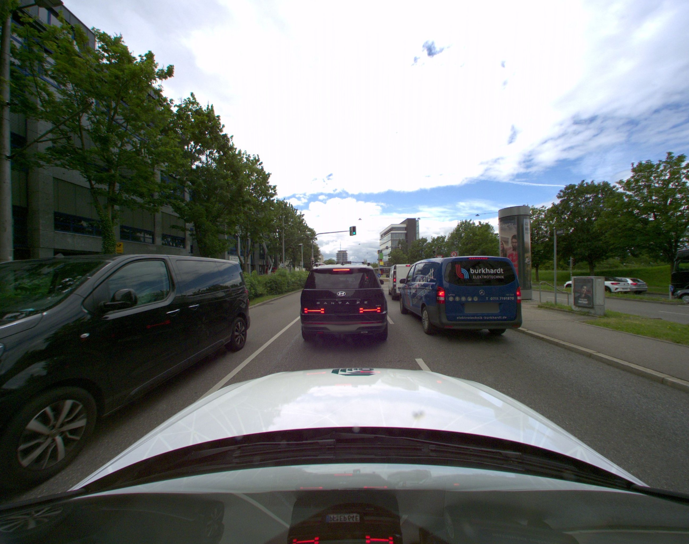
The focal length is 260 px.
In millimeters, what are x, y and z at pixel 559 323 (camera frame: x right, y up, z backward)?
(5471, -1378, -6718)

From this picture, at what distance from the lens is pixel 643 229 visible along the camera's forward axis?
24.4 m

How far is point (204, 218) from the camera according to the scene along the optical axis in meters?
17.3

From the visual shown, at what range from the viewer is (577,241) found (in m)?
31.3

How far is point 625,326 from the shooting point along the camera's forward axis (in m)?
6.25

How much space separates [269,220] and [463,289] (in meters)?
25.8

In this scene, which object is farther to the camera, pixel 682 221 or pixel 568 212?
pixel 568 212

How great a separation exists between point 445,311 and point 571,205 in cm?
3817

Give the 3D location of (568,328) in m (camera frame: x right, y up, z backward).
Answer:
(5.23, -1.37, -6.16)

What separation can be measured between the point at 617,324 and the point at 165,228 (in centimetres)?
2728

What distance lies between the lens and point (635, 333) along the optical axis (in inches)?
219

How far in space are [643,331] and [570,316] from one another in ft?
6.17

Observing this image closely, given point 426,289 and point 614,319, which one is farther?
point 614,319

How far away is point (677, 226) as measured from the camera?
65.3 feet

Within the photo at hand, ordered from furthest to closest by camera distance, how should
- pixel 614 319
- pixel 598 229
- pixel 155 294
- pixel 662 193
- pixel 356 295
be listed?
1. pixel 598 229
2. pixel 662 193
3. pixel 614 319
4. pixel 356 295
5. pixel 155 294

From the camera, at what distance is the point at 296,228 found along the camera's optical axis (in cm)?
4693

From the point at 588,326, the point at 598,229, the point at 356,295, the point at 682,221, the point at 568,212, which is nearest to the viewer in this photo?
the point at 356,295

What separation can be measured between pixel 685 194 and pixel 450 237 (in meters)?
42.1

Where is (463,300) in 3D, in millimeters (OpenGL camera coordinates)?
(2425, -615, -5462)

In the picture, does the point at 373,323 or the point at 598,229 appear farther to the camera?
the point at 598,229

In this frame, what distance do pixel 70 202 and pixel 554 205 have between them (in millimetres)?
47569

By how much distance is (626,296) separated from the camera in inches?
709

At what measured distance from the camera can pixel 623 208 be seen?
22.8 meters
